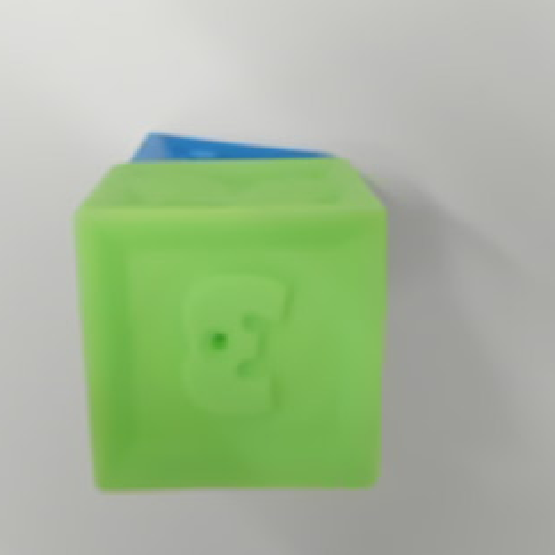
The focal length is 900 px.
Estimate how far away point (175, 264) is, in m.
0.16
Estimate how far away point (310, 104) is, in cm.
25.2
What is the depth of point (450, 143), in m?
0.26
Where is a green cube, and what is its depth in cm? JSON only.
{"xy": [233, 276], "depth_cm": 16.1}
